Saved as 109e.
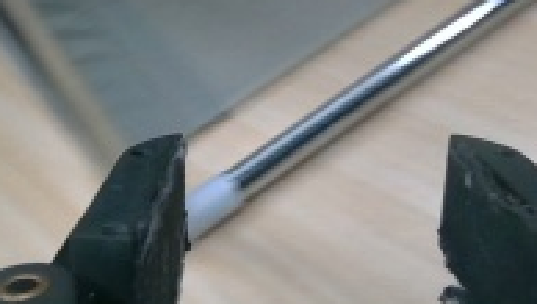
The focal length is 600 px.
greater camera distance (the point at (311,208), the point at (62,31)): the point at (62,31)
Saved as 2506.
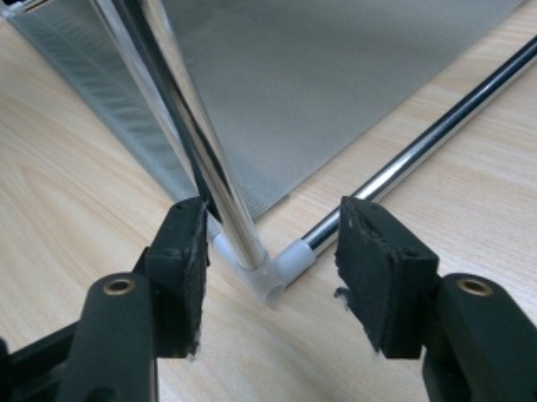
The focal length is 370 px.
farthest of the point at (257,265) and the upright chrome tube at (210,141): the point at (257,265)
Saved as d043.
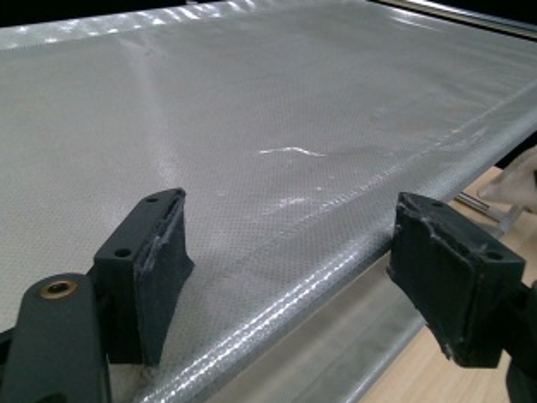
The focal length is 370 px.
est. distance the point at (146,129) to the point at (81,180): 53 millimeters
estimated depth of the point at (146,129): 218 millimeters
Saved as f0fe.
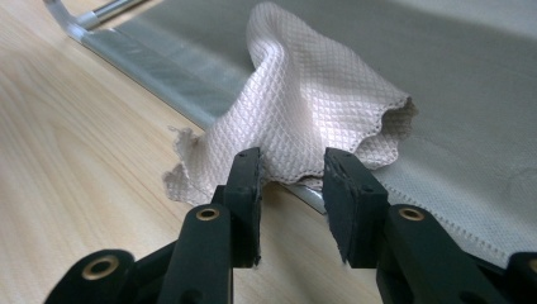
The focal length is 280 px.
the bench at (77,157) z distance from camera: 156 millimeters
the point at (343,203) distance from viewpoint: 79 millimeters
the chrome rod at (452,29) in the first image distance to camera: 196 millimeters
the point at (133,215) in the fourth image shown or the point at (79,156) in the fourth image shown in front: the point at (133,215) in the fourth image shown
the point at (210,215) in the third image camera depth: 162 millimeters
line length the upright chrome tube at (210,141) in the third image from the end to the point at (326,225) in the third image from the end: 87 millimeters
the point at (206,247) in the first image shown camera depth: 169 millimeters
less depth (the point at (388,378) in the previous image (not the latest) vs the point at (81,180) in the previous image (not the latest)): the point at (81,180) in the previous image (not the latest)
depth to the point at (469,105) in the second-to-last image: 246 millimeters
